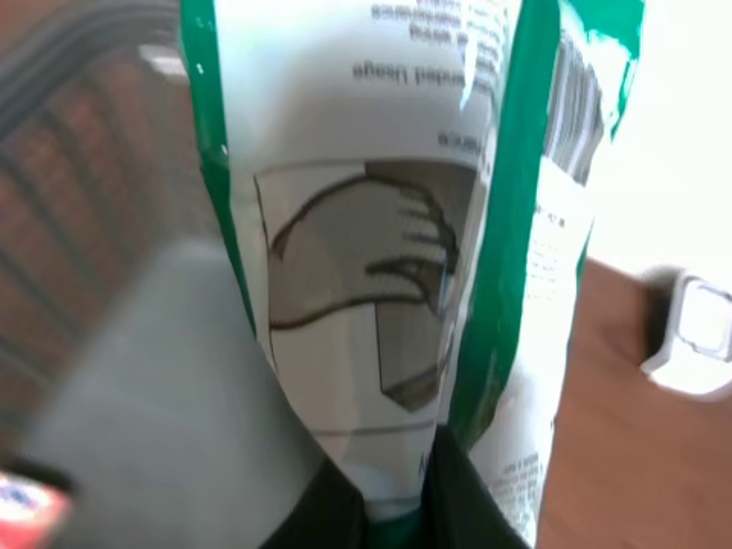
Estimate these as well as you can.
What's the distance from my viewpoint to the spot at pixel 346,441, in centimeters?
7.9 cm.
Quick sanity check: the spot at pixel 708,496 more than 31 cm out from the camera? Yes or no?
Yes.
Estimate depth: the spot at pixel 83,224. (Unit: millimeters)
366 mm.
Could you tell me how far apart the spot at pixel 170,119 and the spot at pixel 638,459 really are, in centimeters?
59.2 cm.
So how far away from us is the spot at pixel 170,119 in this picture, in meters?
0.379 m.
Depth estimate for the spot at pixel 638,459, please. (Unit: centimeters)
54.9 cm.
